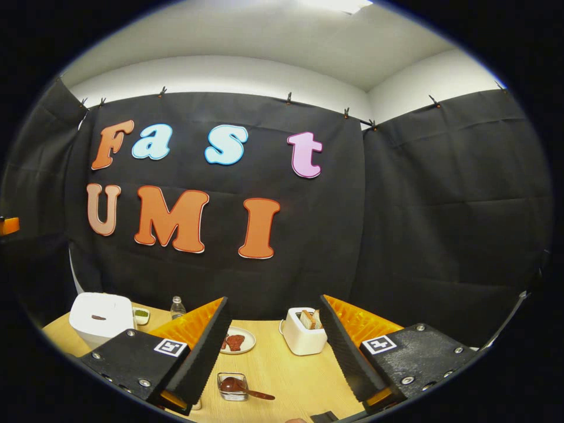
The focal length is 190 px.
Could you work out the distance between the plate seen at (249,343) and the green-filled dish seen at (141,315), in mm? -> 525 mm.
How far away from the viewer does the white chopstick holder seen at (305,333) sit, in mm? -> 492 mm.
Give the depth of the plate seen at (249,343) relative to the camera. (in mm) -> 558 mm.
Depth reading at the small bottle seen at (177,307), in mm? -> 517 mm.
